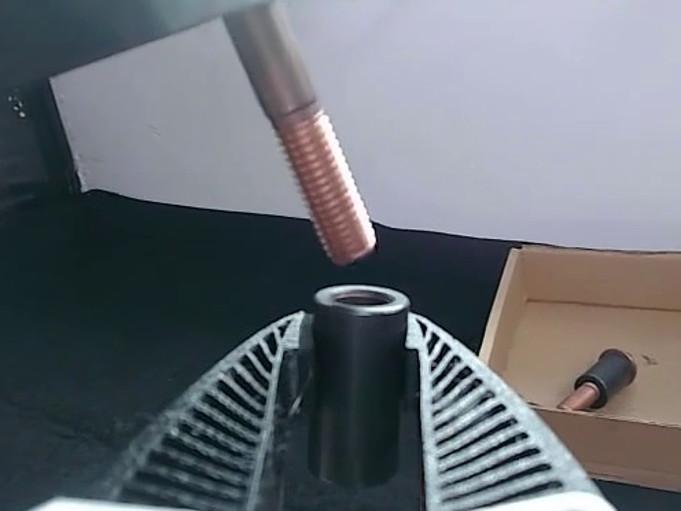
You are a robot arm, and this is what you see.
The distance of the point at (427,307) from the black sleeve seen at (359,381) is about 31.3 cm.
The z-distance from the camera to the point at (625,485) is 27.9 cm.
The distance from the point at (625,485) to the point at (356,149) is 34.6 cm.
